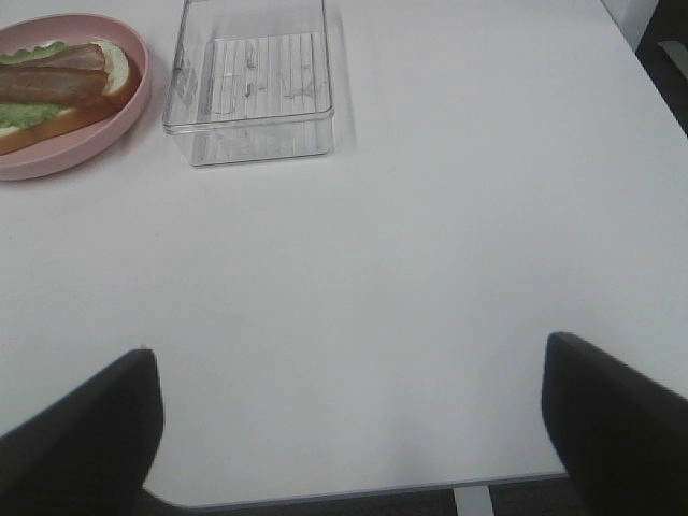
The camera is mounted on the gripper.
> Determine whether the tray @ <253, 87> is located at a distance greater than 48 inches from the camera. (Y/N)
N
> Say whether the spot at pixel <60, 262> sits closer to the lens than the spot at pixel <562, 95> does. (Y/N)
Y
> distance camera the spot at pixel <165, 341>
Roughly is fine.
Somewhere near 14 inches.
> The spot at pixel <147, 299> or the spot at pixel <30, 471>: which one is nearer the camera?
The spot at pixel <30, 471> is in front.
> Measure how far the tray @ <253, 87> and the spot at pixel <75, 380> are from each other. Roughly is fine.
roughly 11 inches
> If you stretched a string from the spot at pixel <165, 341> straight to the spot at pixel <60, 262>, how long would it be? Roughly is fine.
Estimated: 4 inches.
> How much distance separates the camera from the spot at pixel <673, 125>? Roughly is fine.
Close to 17 inches.
